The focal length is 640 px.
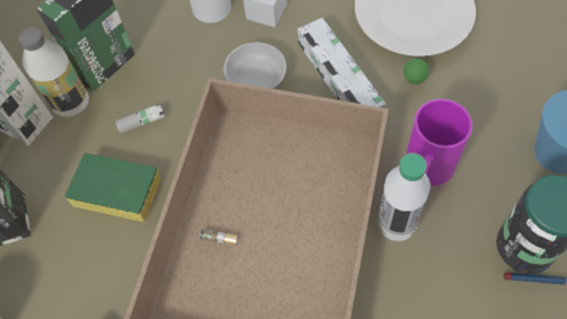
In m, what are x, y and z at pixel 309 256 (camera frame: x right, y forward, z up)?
(0.035, 0.868, -0.130)

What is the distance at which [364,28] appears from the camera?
1.026m

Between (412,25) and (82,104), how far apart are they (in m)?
0.535

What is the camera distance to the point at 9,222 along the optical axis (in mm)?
855

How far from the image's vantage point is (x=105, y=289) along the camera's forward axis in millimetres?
865

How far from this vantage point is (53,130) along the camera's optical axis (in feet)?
3.229

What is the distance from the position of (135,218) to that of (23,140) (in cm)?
21.9

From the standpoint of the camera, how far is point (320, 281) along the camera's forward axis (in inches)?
33.51

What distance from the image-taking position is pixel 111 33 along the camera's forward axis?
3.170ft

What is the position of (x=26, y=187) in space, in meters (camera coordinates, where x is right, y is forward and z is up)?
(-0.368, 0.941, -0.040)

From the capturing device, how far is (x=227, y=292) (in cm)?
85.1

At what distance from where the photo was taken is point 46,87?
924mm

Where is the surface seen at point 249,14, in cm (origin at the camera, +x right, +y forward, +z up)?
(-5.5, 105.2, 23.8)

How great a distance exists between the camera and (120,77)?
3.360ft
